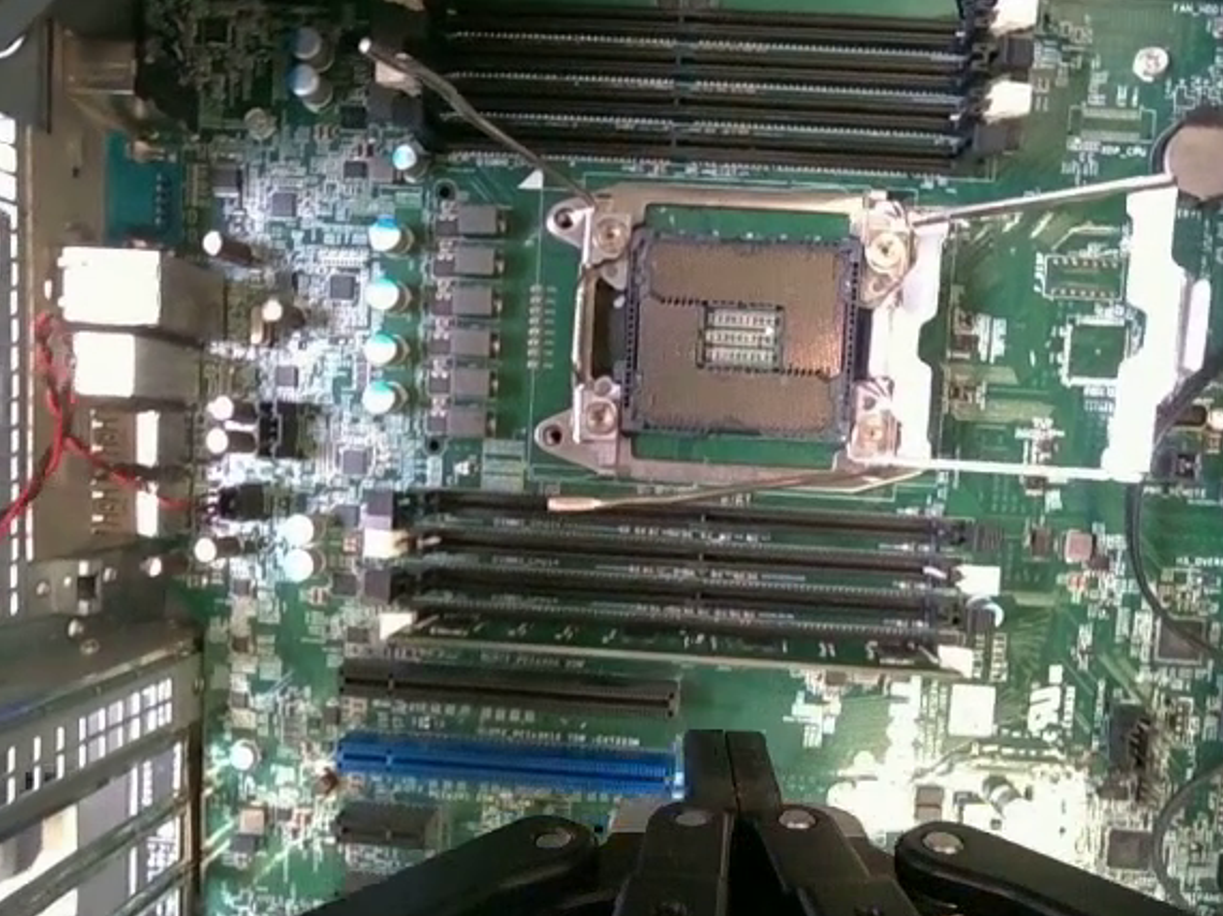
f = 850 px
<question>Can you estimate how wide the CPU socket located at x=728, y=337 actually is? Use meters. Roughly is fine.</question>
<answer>Somewhere near 0.06m.</answer>
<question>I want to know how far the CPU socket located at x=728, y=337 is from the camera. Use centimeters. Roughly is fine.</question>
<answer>It's 22cm away.</answer>
